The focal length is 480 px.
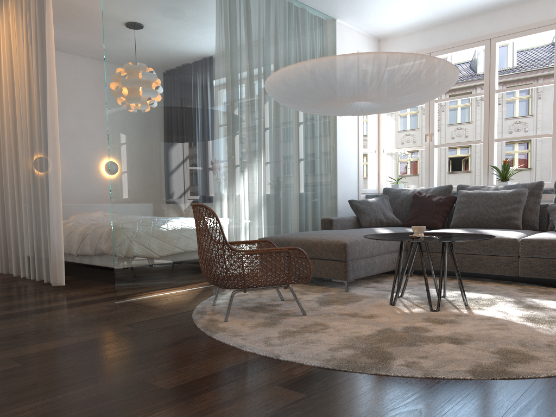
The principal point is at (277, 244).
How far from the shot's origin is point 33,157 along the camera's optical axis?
4264 mm

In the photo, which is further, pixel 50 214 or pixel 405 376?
pixel 50 214

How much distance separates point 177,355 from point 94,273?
2706mm

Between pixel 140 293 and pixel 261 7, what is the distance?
9.50 feet

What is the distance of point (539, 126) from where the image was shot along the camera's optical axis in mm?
53634

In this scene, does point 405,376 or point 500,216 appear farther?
point 500,216

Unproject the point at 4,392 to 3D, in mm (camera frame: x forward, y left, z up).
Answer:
(1831, 1043, -565)

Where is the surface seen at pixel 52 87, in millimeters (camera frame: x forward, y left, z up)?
(3951, 1852, 1291)

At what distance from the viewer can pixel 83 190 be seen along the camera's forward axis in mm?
6718

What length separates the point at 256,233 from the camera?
4611 millimetres

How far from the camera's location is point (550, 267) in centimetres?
366

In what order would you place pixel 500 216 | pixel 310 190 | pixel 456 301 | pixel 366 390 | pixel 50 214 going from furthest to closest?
pixel 310 190 → pixel 500 216 → pixel 50 214 → pixel 456 301 → pixel 366 390

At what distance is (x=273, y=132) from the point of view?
4744mm

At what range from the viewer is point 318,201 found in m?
5.34

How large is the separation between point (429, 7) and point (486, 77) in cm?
99

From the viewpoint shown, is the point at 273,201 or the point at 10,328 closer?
the point at 10,328

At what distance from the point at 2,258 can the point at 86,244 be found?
3.53 feet

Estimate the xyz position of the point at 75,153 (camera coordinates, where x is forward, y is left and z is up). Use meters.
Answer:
(6.60, 2.79, 1.25)

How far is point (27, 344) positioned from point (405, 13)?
4981 mm

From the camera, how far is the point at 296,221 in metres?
5.06

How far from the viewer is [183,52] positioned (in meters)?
3.89

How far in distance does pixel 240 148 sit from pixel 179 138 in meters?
0.69

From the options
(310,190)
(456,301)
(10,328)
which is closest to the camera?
(10,328)
